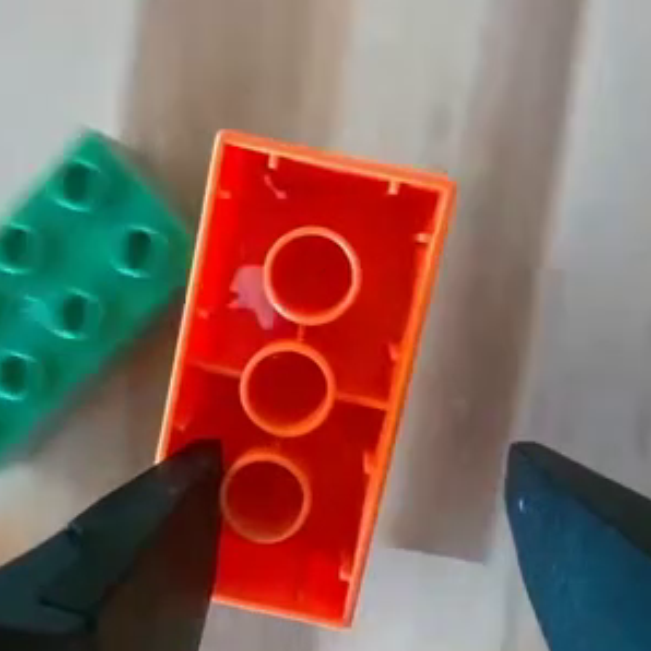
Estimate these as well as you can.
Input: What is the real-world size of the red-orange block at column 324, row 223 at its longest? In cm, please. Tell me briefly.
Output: It comes to about 7.0 centimeters.
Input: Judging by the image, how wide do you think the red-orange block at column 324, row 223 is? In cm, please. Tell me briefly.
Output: Somewhere near 3.4 centimeters.
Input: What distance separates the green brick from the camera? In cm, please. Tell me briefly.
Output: Maybe 12.6 centimeters.
